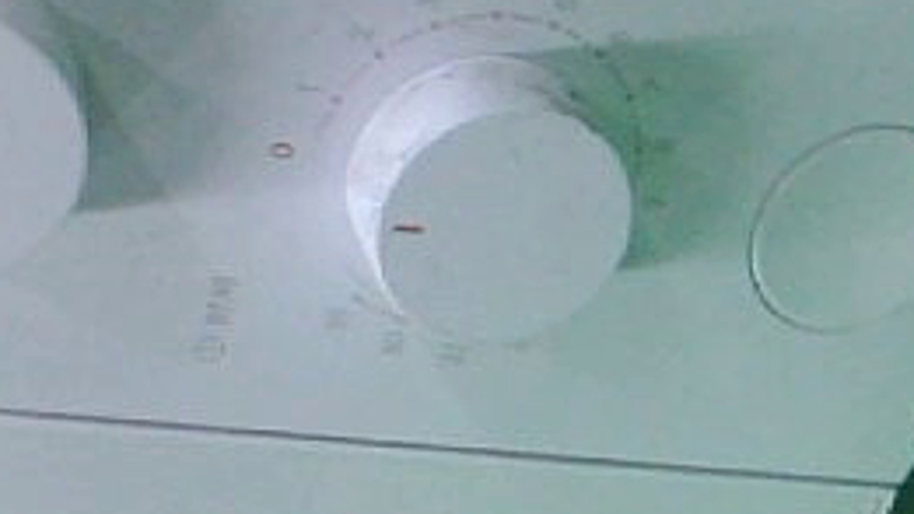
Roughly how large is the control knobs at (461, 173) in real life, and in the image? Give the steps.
True size ≈ 3.8 cm
Edges: (399, 93), (571, 314)
Size in pixels = √((571 - 399)² + (314 - 93)²) = 280 px
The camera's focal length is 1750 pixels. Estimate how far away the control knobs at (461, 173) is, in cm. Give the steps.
Distance from the camera = focal length · true size / size in pixels = 1750 · 3.8 / 280 = 23.8 cm
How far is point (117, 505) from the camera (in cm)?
25.7
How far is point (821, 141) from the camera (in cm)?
25.4
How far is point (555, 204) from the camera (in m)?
0.231
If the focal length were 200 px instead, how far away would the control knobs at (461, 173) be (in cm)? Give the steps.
Distance from the camera = focal length · true size / size in pixels = 200 · 3.8 / 280 = 2.7 cm
